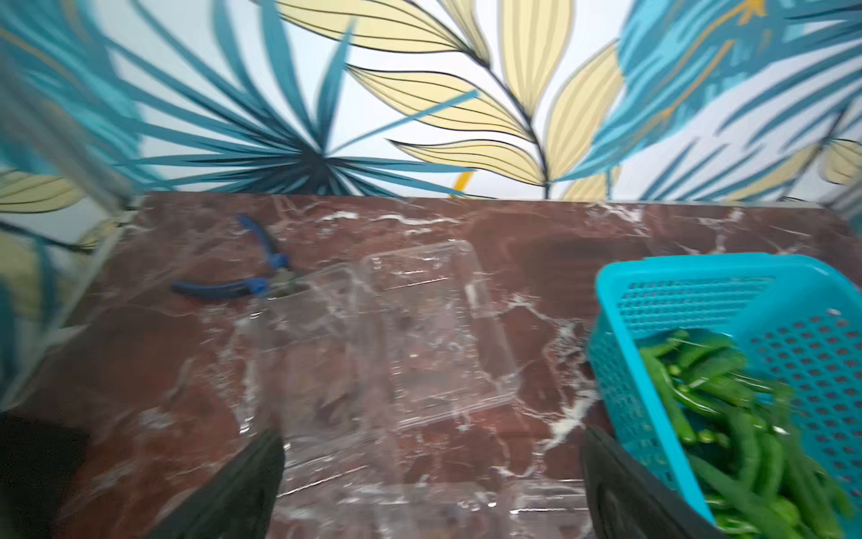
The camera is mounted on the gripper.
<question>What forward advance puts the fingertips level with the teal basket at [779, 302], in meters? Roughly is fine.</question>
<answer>0.22 m</answer>
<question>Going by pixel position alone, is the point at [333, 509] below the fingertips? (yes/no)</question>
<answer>yes</answer>
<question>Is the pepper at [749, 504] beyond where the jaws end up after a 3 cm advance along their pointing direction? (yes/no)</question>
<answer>yes</answer>
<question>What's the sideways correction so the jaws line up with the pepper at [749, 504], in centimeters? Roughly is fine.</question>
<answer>right: 24 cm</answer>
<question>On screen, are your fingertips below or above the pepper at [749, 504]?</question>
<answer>above</answer>
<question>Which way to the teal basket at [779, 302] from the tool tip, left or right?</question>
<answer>right</answer>
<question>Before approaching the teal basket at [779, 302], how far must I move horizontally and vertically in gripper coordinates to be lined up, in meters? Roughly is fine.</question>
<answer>right: 0.38 m, then down: 0.09 m</answer>
